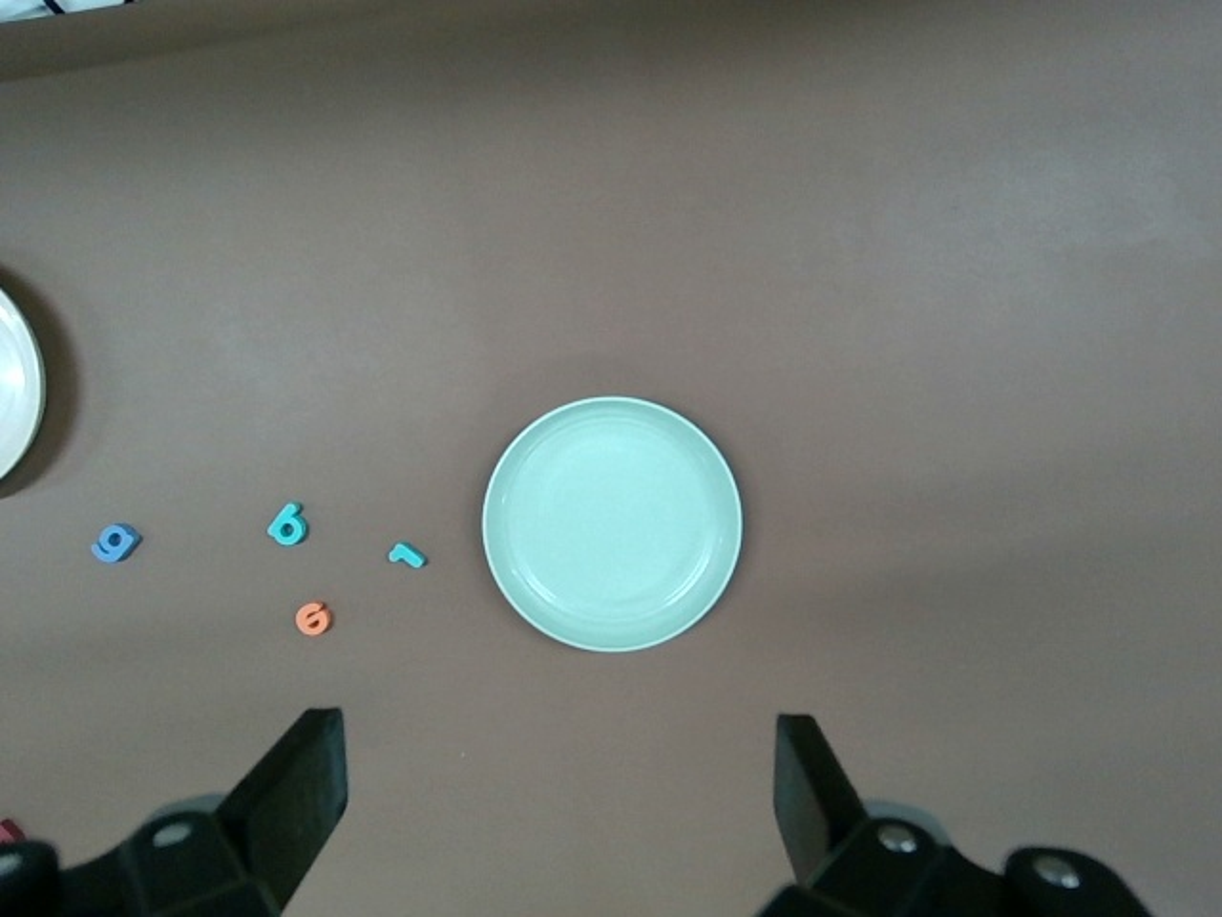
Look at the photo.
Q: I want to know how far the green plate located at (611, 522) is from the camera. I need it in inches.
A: 23.2 inches
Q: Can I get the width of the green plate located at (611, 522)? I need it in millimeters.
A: 201 millimeters
